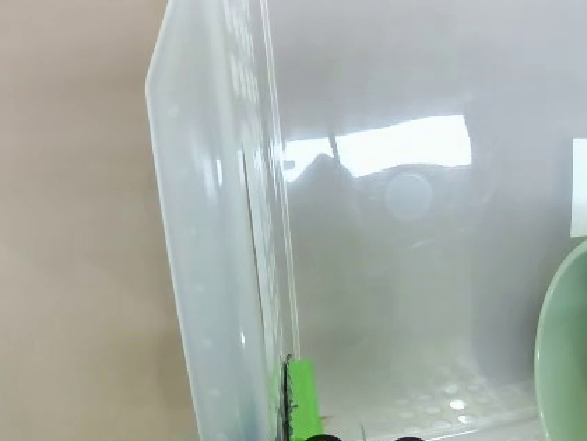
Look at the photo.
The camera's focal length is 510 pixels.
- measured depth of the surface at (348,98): 16 centimeters.
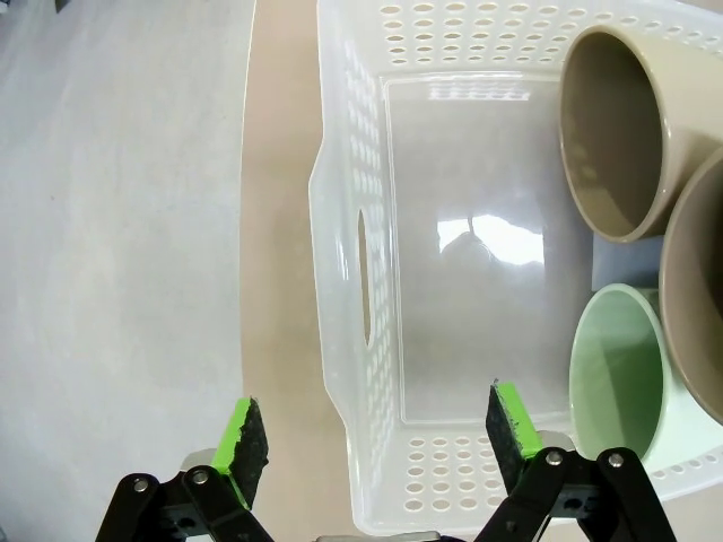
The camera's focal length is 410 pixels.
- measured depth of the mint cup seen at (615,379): 17 centimeters.
